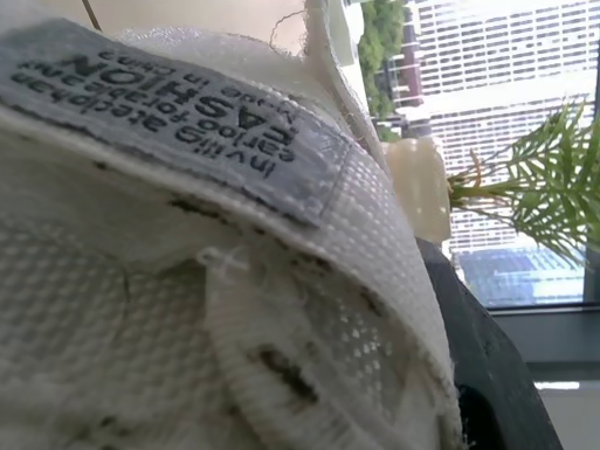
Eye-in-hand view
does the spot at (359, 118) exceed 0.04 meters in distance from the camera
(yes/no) Yes
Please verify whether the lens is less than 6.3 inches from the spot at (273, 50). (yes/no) Yes
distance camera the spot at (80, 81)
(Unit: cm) About 5.9 centimeters.
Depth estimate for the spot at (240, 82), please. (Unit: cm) Around 6.4 centimeters.
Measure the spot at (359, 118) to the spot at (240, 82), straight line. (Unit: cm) The distance is about 3.4 centimeters.
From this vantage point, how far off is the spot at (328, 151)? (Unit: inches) Roughly 2.5 inches.
